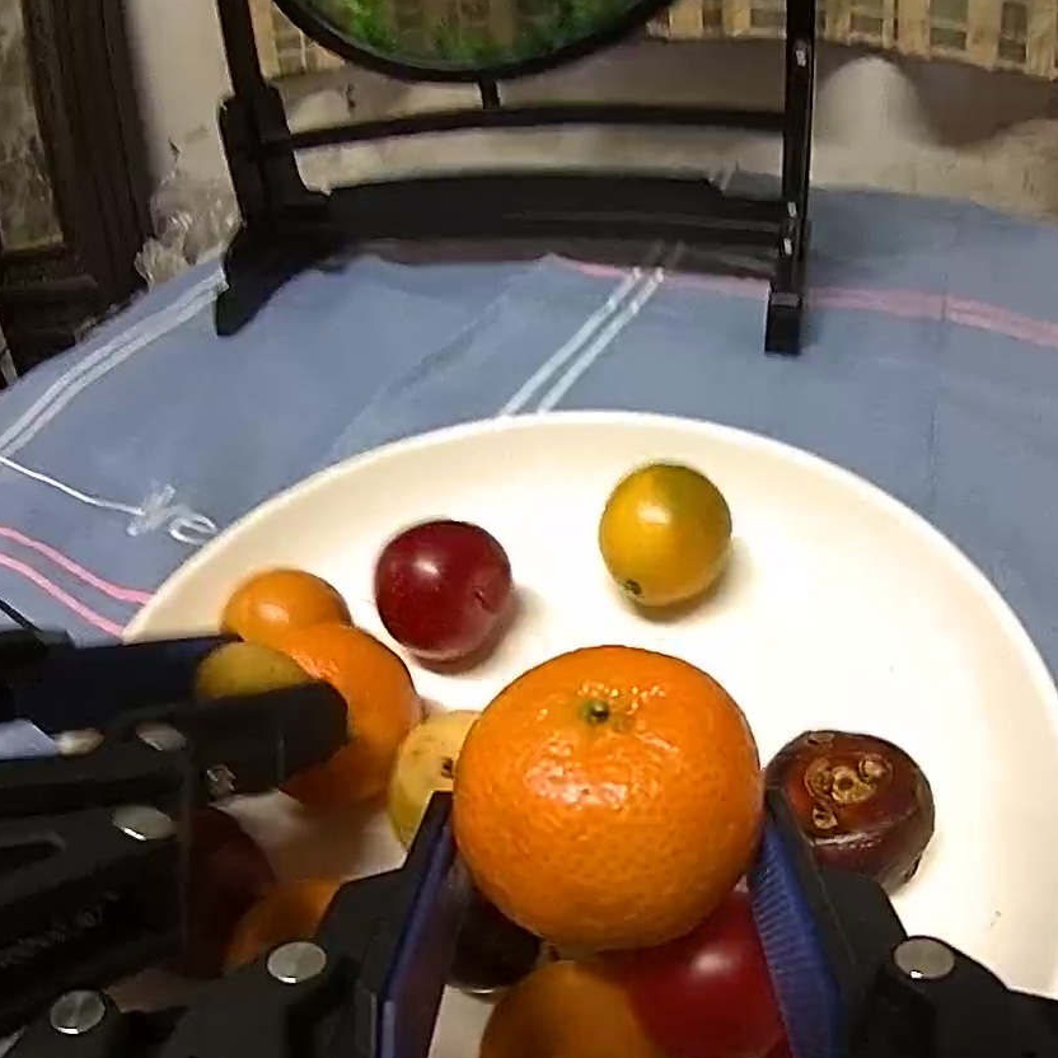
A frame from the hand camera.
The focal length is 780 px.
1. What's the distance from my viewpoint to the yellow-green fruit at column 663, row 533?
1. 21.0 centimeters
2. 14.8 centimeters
1.
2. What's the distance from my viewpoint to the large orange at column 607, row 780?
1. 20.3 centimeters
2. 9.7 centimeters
2.
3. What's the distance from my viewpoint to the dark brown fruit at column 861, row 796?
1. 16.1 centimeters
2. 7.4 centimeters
1.
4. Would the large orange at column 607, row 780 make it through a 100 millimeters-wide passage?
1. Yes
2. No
1.
